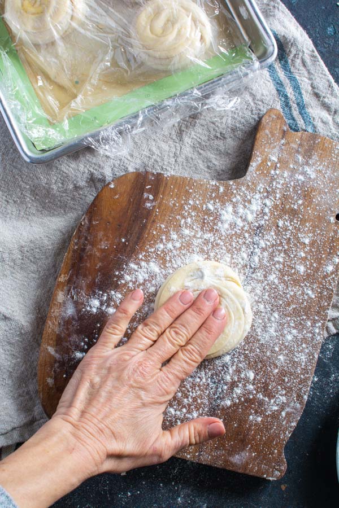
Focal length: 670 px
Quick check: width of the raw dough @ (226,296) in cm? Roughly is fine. About 8 centimeters, judging by the image.
